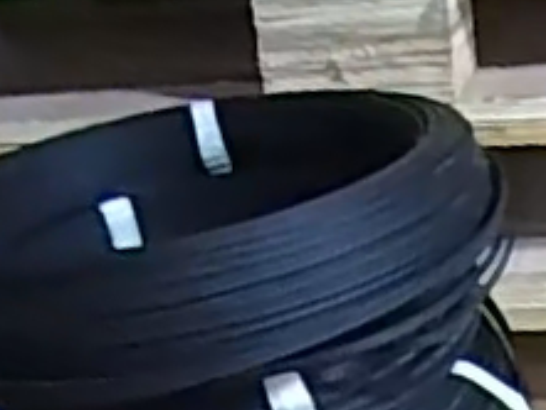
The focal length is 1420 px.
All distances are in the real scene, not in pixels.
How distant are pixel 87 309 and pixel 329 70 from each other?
1.018ft

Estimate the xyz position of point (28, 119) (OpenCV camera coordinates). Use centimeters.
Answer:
(-18.2, -6.4, 106.1)

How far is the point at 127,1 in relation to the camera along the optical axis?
157.4 cm

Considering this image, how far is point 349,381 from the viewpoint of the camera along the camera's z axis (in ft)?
2.121

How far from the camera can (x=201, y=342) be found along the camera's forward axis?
24.48 inches

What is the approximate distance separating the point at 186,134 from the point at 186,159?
0.051 ft

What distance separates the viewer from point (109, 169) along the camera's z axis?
0.882 m

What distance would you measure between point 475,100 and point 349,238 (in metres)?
0.273

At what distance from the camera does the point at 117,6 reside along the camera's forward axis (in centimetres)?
157.1

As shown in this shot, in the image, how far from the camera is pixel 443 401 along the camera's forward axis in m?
0.687

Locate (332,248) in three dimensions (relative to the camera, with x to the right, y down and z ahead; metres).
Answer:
(0.027, 0.019, 0.641)

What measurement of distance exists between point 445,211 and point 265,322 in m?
0.105

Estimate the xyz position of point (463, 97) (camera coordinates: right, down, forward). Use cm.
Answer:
(12.0, -6.8, 89.8)

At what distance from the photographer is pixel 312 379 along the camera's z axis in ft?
2.085

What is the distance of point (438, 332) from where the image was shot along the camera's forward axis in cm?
68.6

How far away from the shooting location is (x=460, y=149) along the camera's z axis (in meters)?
0.703
